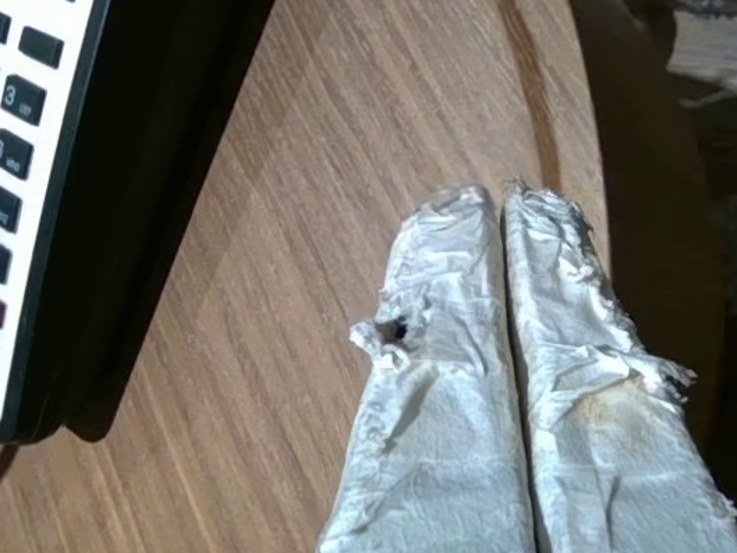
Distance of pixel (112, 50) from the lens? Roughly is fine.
23 centimetres
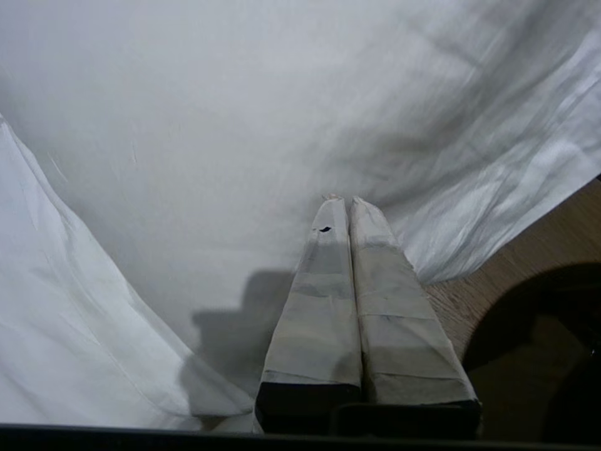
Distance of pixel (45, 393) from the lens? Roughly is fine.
21 centimetres
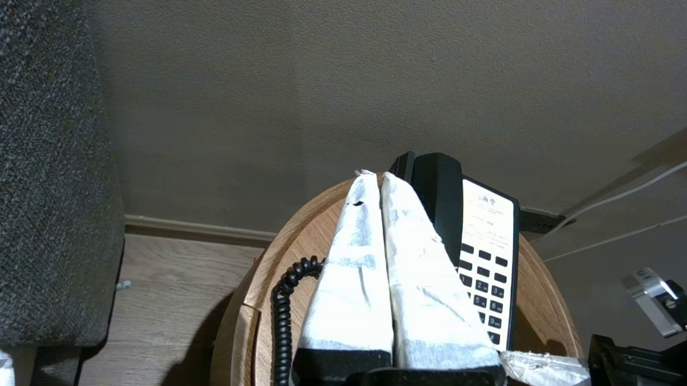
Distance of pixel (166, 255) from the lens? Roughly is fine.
84 centimetres
